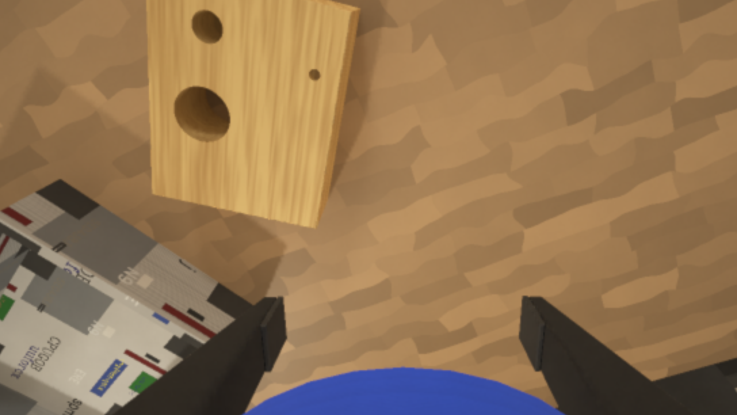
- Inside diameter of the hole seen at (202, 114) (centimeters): 2.7
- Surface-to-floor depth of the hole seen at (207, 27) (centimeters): 2.6
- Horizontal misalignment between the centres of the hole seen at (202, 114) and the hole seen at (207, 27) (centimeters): 4.0
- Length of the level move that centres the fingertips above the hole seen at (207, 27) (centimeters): 12.5
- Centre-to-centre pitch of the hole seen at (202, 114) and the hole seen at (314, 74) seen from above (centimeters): 5.9
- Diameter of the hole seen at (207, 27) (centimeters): 1.4
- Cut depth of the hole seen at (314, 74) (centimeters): 0.4
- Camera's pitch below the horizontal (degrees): 65
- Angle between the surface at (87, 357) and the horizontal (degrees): 0
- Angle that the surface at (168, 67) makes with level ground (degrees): 0
